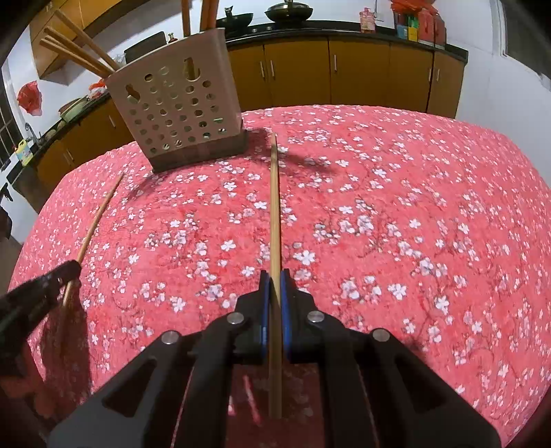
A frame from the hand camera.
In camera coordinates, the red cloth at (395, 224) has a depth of 14.6 centimeters.
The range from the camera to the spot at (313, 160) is 20.6 centimeters.
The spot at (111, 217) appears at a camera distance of 20.0 centimeters.
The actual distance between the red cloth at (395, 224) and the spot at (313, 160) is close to 10.5 centimeters.
